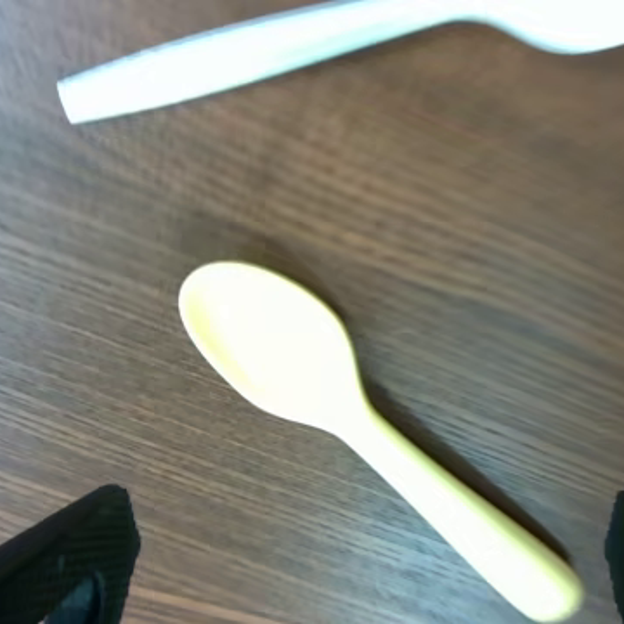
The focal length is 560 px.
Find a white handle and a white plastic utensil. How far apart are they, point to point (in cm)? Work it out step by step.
White handle: at (533, 578), depth ≈ 17.7 cm
White plastic utensil: at (269, 337), depth ≈ 14.6 cm
Offset across the image ≈ 11.0 cm
Depth offset = 17.7 - 14.6 = 3.1 cm
Distance = √(offset across the image² + depth offset²) = √(11.0² + 3.1²) = 11.4 cm
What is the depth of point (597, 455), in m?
0.175
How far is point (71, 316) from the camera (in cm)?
14.9
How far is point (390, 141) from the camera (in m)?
0.145
